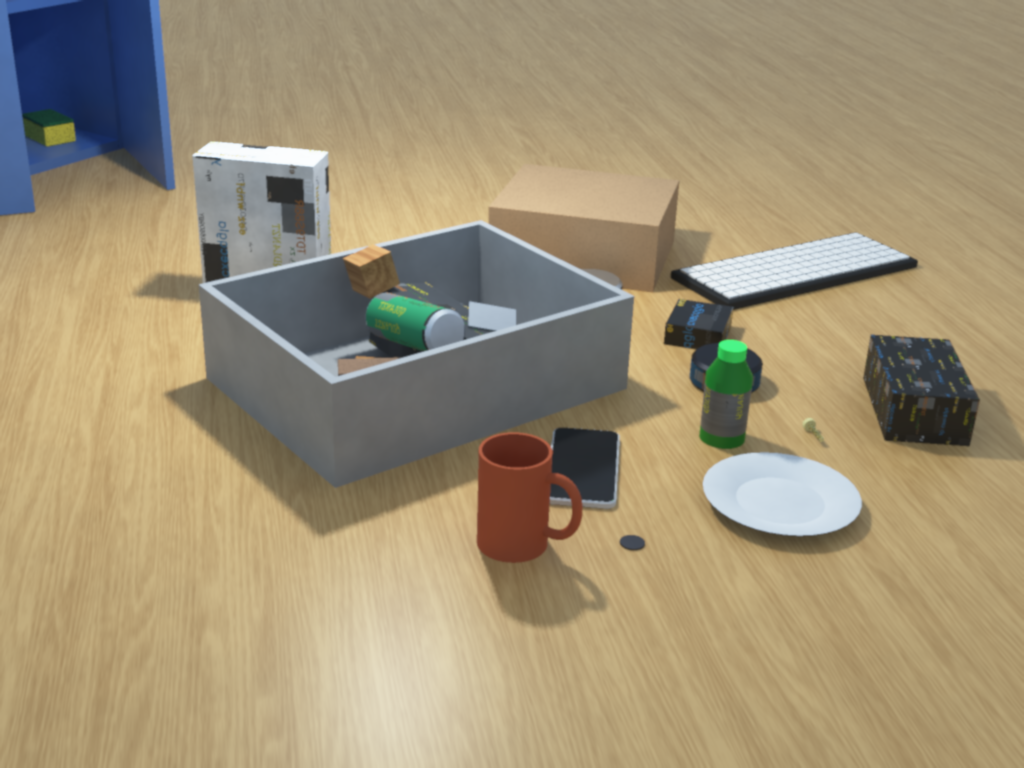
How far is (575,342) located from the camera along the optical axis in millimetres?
1478

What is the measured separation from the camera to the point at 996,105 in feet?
9.212

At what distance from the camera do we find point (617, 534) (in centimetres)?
128.2

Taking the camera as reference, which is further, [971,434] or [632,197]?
[632,197]

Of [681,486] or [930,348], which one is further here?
[930,348]

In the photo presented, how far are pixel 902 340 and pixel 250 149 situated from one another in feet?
2.799

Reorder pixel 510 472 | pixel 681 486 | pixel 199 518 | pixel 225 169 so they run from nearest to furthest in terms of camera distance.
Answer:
pixel 510 472 < pixel 199 518 < pixel 681 486 < pixel 225 169

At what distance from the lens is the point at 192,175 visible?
2220mm

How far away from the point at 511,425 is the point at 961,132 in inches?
61.15

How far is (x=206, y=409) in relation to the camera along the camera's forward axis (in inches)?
58.41

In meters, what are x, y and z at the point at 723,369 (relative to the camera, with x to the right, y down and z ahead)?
(0.227, -0.016, 1.408)

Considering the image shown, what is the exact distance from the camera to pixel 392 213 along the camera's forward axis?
2.083m

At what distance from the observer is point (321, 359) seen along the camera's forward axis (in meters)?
1.600

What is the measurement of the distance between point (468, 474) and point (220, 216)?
21.93 inches

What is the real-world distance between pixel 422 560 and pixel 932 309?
918mm

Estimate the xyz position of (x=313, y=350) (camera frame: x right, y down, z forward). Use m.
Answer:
(-0.246, -0.041, 1.620)

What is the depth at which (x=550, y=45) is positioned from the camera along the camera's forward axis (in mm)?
3187
